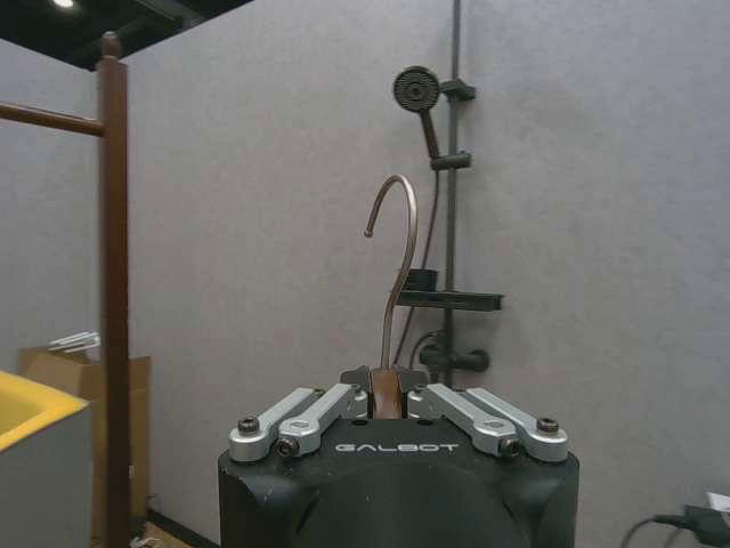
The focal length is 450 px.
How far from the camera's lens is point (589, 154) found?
1.063m

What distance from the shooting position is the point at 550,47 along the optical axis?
3.628 feet

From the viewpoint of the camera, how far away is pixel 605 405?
1.047 m

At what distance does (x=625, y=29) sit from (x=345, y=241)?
0.892m

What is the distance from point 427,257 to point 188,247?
1095 millimetres

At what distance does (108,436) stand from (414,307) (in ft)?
2.720

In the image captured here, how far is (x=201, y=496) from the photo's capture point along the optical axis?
5.923 ft

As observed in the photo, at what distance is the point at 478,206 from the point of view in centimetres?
119.9

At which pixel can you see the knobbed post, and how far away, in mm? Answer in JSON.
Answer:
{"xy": [111, 285], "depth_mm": 655}

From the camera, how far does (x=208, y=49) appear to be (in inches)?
72.17

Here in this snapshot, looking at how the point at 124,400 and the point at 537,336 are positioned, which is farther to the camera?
the point at 537,336

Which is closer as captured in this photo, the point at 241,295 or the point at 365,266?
the point at 365,266

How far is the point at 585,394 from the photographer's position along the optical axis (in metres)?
1.068

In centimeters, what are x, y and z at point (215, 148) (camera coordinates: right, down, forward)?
(-58.4, -51.3, 178.6)

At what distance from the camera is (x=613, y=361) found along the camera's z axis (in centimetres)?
103.8

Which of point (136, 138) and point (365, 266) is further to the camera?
point (136, 138)

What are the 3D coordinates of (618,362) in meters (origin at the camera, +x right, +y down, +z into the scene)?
(0.599, 0.198, 1.033)

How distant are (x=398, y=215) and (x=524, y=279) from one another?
39.8cm
